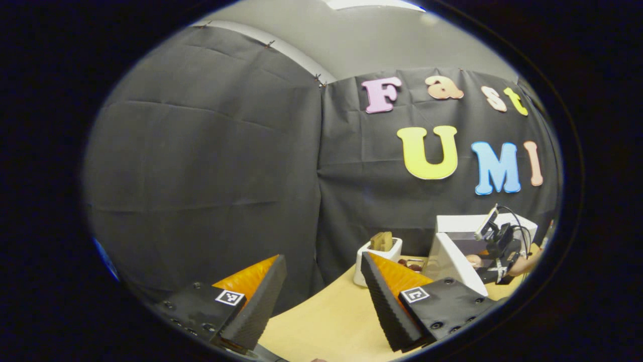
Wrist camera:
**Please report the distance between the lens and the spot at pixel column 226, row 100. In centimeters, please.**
Around 53.9 cm.

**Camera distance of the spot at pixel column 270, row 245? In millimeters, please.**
Around 686 mm.

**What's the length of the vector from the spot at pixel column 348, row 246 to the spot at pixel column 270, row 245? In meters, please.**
Around 0.487 m.

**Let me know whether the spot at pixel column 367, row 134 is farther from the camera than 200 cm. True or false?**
False.

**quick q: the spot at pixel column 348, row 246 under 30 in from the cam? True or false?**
False.

